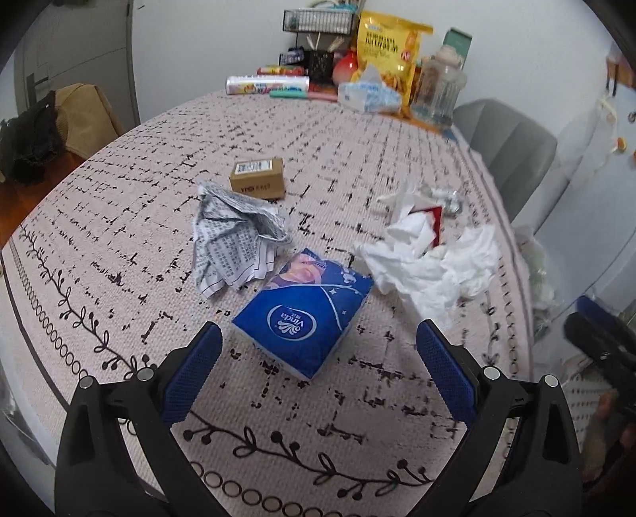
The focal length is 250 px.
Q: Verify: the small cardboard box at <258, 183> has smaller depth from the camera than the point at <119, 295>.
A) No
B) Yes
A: A
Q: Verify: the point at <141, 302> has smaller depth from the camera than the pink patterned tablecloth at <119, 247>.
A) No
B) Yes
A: B
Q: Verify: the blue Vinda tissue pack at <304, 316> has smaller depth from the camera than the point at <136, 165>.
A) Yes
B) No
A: A
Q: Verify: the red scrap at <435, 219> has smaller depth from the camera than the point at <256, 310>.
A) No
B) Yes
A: A
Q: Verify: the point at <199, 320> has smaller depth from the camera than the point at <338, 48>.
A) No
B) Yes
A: B
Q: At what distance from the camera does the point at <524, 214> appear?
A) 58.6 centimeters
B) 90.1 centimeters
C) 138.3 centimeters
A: B
